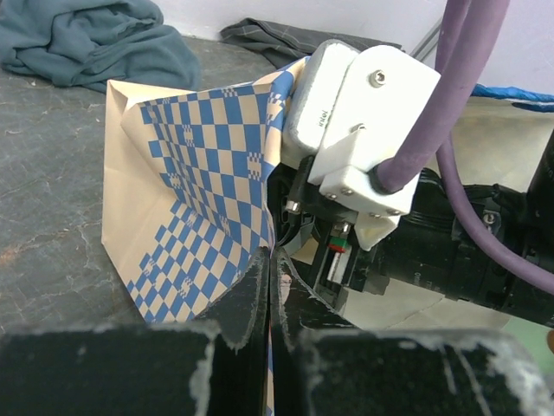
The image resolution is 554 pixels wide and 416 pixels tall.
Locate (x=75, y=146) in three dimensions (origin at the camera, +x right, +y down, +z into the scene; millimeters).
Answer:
(-219, -66, 405)

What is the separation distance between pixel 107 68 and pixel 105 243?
242 mm

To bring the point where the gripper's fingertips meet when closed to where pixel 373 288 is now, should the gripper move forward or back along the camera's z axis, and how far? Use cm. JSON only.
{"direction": "forward", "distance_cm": 4.1}

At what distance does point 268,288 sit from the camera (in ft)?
0.340

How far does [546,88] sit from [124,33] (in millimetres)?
769

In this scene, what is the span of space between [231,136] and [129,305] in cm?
25.0

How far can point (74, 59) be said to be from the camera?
0.418m

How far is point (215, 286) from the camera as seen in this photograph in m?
0.179

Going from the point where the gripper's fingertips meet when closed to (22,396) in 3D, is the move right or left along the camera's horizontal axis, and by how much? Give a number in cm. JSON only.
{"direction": "left", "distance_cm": 1.8}

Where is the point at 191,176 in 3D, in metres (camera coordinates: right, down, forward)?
(-0.045, -0.017, 0.196)

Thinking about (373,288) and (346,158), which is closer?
(346,158)

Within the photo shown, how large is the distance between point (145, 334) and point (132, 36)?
51.7cm

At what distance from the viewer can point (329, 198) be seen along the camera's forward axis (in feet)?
0.373

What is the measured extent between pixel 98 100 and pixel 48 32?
85 mm

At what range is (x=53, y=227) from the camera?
1.134ft

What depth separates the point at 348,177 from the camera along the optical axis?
0.336 ft

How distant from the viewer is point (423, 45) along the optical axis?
912 mm

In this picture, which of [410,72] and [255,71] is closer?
[410,72]

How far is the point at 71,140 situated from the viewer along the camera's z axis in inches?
16.02

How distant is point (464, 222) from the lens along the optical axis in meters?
0.152

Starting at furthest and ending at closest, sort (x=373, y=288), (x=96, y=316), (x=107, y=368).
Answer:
1. (x=96, y=316)
2. (x=373, y=288)
3. (x=107, y=368)

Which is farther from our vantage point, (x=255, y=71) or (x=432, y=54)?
(x=432, y=54)

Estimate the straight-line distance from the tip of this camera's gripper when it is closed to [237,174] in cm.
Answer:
3.6

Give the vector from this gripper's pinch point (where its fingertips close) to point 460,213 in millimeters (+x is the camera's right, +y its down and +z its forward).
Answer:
(78, -17, 4)

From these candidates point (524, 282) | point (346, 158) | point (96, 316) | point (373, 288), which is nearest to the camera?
point (346, 158)

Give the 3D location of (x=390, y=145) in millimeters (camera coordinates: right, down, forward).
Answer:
(33, -18, 109)

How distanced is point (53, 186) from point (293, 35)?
498 mm
